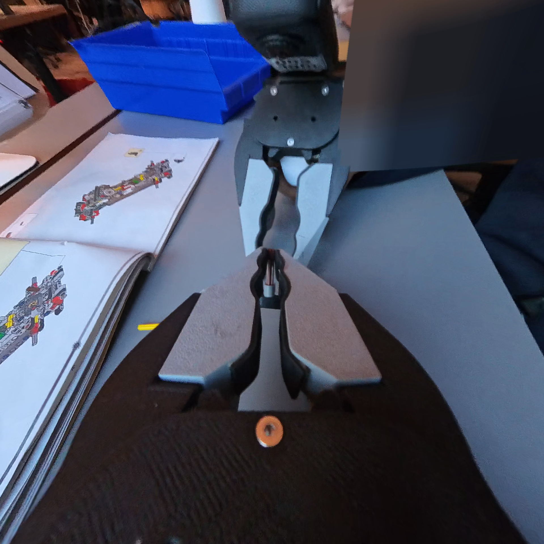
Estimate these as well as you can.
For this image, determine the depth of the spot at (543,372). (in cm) Roughly 16.3 centimeters
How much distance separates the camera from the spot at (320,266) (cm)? Roughly 22.5 centimeters
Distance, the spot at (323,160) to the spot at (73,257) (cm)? Roughly 24.0 centimeters
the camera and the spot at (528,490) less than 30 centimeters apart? Yep
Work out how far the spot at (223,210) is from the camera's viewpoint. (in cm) Roughly 28.0 centimeters
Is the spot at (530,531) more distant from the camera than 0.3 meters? Nope
